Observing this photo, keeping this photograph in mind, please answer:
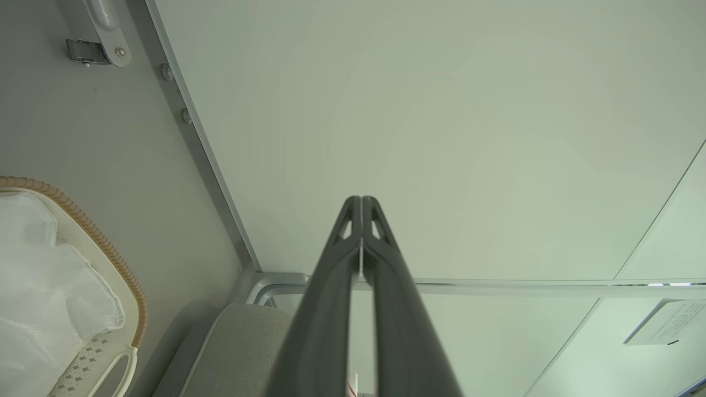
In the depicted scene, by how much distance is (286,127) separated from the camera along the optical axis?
0.605 metres

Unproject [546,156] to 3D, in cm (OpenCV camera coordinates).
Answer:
(40.9, -6.9, 56.0)

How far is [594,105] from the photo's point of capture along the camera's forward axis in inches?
19.31

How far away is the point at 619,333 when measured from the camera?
0.857m

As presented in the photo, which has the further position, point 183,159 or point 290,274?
point 290,274

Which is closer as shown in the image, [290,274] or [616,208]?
[616,208]

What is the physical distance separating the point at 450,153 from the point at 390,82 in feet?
0.669

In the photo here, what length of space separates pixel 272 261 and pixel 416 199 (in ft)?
1.669

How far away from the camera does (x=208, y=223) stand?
2.458 feet

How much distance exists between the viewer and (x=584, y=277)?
747 mm

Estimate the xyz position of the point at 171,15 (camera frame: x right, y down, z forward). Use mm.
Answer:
(-354, -335, 499)

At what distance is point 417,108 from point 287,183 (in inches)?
14.45

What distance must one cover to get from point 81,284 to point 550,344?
1.328m

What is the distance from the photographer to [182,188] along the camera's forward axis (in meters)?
0.656

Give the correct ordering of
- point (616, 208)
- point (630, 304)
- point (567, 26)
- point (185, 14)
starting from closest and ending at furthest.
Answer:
point (567, 26)
point (185, 14)
point (616, 208)
point (630, 304)

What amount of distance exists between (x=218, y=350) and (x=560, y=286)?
932 mm

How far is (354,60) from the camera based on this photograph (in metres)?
0.514

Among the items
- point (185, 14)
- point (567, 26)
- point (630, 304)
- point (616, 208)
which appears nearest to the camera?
point (567, 26)

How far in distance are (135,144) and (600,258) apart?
45.60 inches

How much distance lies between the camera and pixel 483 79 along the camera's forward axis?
499mm

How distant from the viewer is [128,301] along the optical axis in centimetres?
37.8

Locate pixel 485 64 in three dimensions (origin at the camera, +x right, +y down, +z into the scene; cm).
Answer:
(23.9, -22.7, 48.4)
